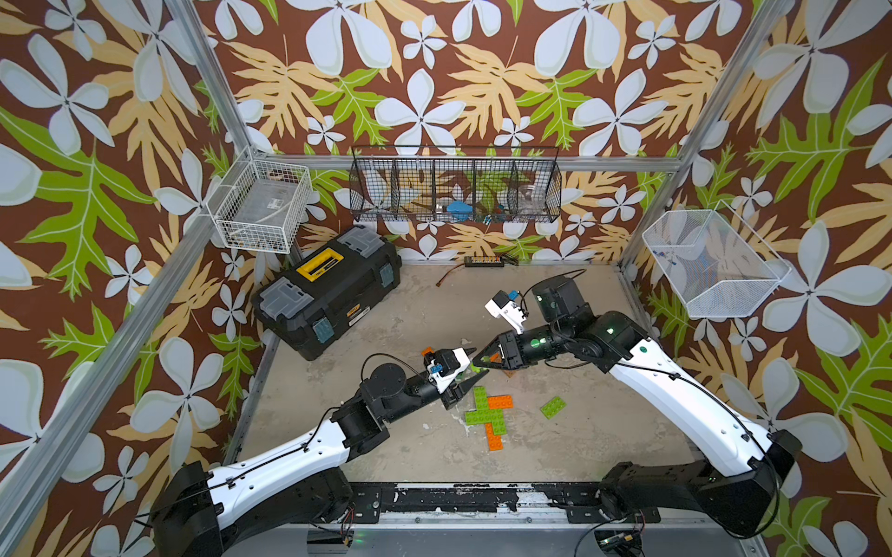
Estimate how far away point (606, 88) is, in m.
0.817
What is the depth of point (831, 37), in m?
0.593
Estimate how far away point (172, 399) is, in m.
0.673
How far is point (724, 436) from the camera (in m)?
0.410
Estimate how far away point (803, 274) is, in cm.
62.6
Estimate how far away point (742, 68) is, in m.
0.762
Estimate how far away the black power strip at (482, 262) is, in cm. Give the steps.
Opposite edges: (463, 262), (502, 262)
Physical span ≈ 14.2 cm
Apparent span = 502 - 463 = 39 px
Focal length ≈ 340 px
Depth = focal length * physical span / apparent span = 340 * 14.2 / 39 = 123.8 cm
